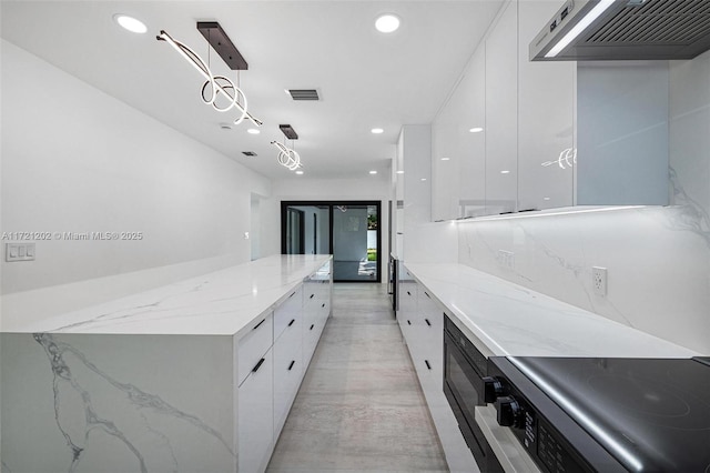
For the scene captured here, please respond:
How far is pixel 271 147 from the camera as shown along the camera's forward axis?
4992 mm

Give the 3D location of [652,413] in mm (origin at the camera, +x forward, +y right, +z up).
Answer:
(679, 611, -363)

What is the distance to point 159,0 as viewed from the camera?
1798mm

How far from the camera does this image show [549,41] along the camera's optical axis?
93cm

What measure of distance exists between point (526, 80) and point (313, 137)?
3.29m

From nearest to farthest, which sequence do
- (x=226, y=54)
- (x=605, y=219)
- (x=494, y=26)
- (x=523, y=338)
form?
(x=523, y=338) < (x=605, y=219) < (x=494, y=26) < (x=226, y=54)

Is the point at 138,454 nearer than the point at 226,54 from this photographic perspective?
Yes

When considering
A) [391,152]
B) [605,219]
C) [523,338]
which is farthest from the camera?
[391,152]

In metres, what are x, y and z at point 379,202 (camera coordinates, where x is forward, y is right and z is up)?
(8.07, 0.61, 0.83)

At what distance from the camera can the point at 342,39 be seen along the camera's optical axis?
2115 mm

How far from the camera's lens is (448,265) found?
348cm

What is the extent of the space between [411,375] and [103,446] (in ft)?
7.42

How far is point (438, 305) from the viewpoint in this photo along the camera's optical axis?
1868mm

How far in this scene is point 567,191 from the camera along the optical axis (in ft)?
3.62

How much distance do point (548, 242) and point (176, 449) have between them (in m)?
1.98

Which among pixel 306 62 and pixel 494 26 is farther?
pixel 306 62

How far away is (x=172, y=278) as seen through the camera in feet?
13.2

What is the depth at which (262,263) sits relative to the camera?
3664 millimetres

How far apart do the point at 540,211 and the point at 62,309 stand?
11.2 ft

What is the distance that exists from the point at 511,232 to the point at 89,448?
2464 mm

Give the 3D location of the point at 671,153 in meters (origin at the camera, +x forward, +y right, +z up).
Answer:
(1.09, 1.04, 0.27)

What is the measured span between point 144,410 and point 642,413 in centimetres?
151

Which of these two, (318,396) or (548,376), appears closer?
(548,376)
